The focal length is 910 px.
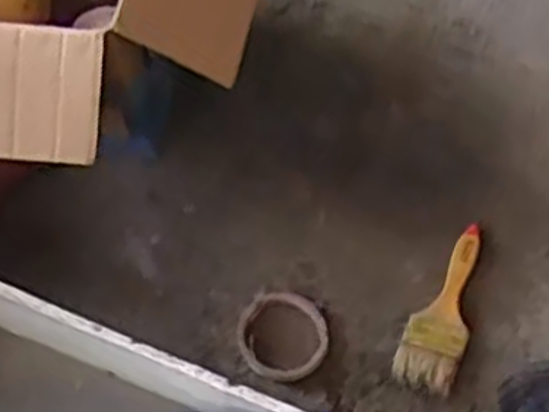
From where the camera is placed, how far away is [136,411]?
2.598 ft

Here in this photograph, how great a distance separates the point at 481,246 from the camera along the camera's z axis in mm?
888

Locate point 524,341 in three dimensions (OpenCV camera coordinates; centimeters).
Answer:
(24.1, 12.9, 84.6)

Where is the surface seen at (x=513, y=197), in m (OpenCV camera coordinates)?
(0.248, -0.010, 0.929)

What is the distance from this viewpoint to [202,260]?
35.82 inches

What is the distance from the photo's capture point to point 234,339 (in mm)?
883

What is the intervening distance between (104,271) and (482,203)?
378mm

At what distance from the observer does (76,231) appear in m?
0.92

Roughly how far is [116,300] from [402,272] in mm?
277

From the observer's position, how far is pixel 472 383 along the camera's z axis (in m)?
0.82

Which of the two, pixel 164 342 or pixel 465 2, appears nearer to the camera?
pixel 164 342

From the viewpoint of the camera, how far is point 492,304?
0.87 metres

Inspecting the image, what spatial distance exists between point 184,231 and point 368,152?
200mm

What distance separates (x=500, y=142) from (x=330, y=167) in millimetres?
190

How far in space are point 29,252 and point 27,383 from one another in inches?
5.55

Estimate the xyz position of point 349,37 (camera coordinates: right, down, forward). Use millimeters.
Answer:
(86, -183, 1030)

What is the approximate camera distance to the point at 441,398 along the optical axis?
806mm

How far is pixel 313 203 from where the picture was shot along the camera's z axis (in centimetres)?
91.9

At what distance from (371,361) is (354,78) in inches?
11.98
